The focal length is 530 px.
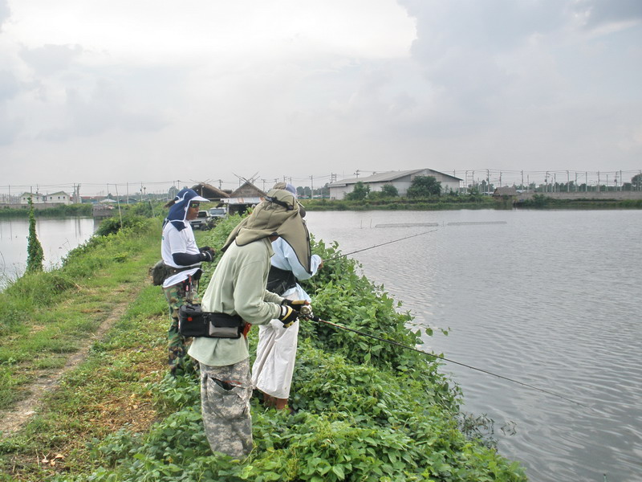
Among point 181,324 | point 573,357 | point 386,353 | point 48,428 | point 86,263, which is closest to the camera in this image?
point 181,324

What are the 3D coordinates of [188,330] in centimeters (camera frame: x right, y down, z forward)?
(-89, 61, 359)

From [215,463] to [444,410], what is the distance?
3361 mm

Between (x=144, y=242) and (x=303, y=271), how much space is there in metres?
19.4

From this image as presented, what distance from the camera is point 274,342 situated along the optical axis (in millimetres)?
4734

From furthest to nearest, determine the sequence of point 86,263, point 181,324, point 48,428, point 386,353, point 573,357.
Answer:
1. point 86,263
2. point 573,357
3. point 386,353
4. point 48,428
5. point 181,324

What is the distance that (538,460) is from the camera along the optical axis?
20.6ft

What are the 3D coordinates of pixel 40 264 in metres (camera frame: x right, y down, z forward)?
(-9.05, 0.76, 17.12)

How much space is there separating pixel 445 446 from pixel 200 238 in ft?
66.4

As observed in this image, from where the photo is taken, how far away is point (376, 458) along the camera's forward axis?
3730 mm

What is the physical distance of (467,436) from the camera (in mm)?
6645

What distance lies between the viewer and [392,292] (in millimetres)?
15133

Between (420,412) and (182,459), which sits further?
(420,412)

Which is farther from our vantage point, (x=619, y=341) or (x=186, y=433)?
(x=619, y=341)

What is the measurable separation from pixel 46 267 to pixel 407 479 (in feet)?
58.6

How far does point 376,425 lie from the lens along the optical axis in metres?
4.52

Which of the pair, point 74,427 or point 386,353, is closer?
point 74,427

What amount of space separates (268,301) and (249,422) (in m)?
0.90

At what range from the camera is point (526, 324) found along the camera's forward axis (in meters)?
11.7

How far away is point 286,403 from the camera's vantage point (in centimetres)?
474

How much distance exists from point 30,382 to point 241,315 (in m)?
3.73

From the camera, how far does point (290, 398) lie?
196 inches

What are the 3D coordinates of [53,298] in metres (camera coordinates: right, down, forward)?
(-5.18, 1.11, 10.27)
